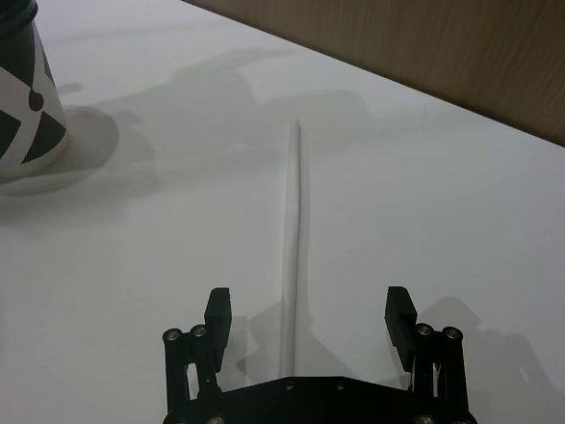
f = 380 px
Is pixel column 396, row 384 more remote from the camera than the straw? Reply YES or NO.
NO
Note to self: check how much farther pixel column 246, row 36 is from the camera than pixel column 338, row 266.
163 mm
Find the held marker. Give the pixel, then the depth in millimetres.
No held marker in view, so I can't say.
